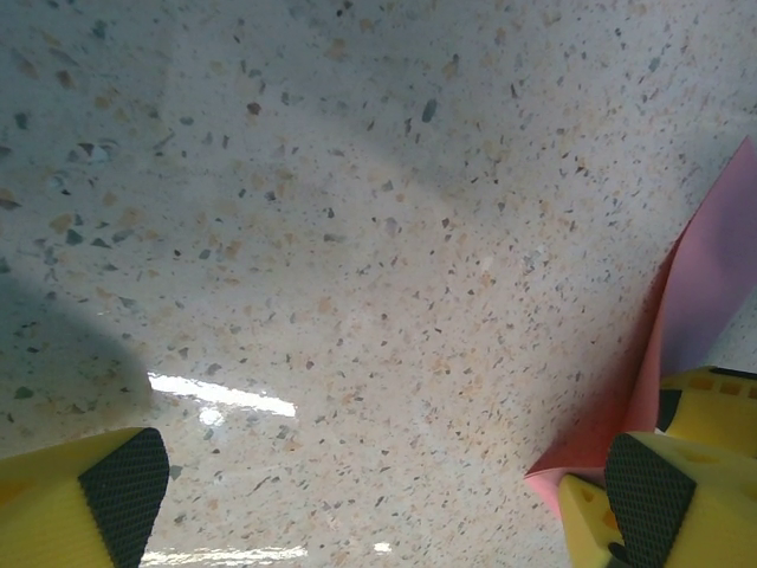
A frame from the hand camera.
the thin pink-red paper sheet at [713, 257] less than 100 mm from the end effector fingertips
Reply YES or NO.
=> NO
